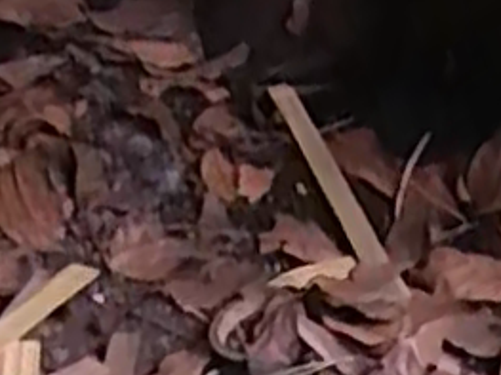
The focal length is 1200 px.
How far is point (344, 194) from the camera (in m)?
1.031
